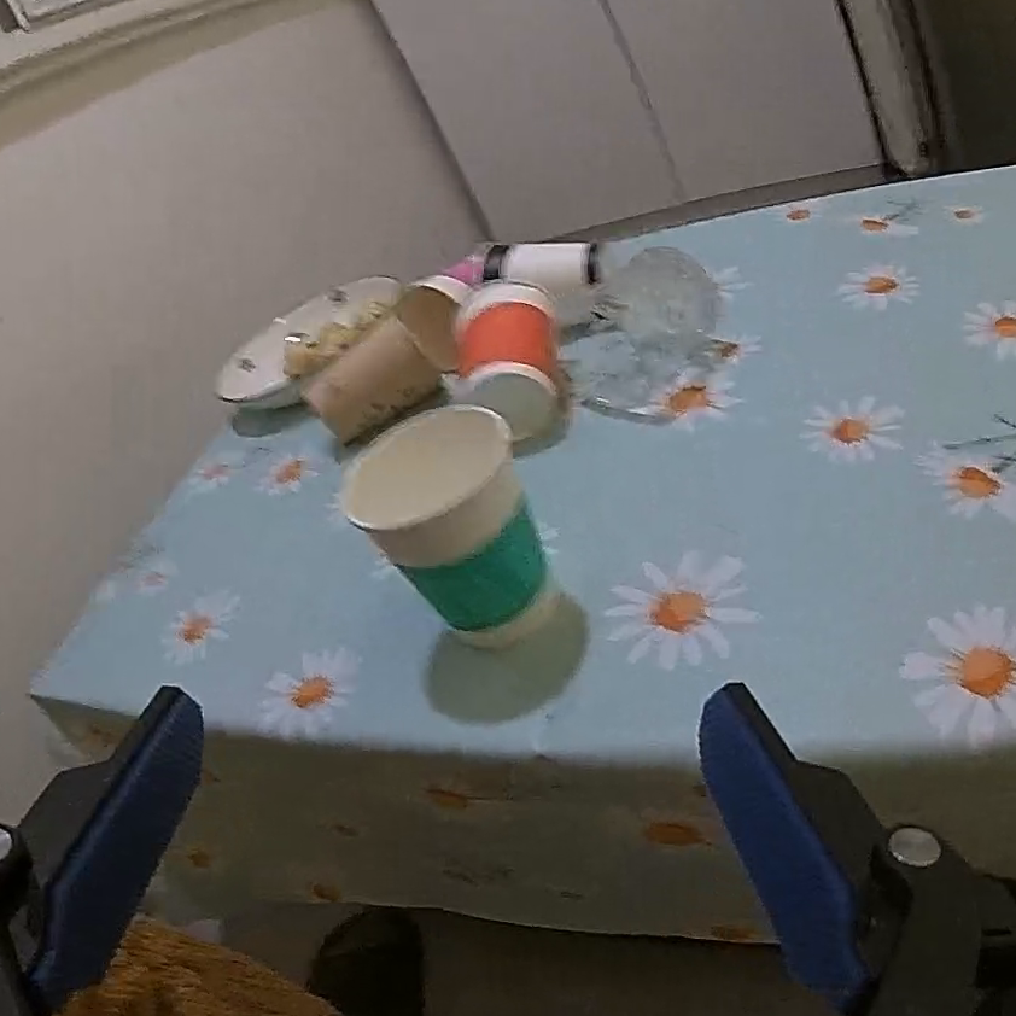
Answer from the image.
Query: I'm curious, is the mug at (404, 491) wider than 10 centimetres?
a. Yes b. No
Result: b. No
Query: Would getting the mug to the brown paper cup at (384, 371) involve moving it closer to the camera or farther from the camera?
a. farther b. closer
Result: a. farther
